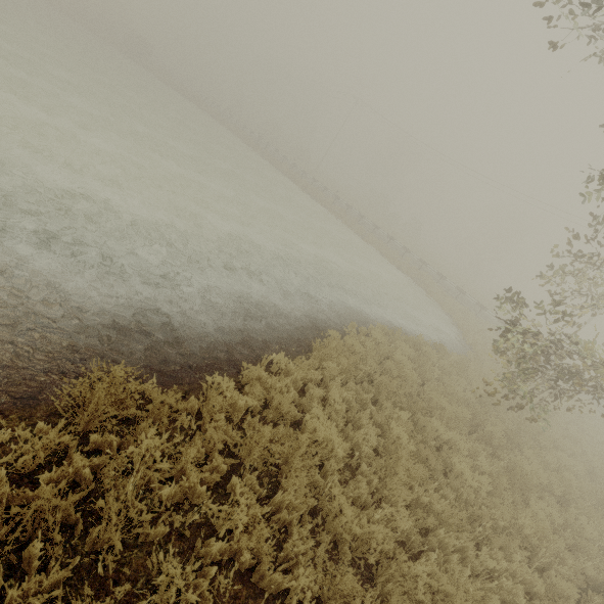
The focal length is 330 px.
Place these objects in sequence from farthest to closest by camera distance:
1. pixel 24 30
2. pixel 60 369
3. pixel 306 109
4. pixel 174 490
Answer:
1. pixel 306 109
2. pixel 24 30
3. pixel 60 369
4. pixel 174 490

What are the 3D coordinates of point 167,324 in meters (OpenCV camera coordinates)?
(-2.64, 0.44, 6.47)

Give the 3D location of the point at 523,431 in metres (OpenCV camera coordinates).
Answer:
(7.22, 4.21, 10.42)

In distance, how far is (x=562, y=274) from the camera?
974cm

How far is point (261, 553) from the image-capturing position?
12.2 feet

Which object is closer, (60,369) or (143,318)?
(60,369)

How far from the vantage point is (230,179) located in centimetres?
2120

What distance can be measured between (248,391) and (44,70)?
964 inches

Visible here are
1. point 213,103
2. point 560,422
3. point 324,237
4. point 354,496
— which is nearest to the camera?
point 354,496

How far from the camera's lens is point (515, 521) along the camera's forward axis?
20.4 ft

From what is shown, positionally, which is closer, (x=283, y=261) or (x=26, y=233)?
(x=26, y=233)

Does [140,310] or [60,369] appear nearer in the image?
[60,369]

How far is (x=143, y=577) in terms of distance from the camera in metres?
3.22

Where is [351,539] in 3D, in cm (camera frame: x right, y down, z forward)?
(67, 320, 436)

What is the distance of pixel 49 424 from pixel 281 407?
3.12 metres

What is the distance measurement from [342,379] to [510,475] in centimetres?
468

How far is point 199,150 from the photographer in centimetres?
2345

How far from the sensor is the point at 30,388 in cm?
414

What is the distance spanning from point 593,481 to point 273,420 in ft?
40.1

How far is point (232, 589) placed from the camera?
3506 mm

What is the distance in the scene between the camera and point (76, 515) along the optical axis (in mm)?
3184
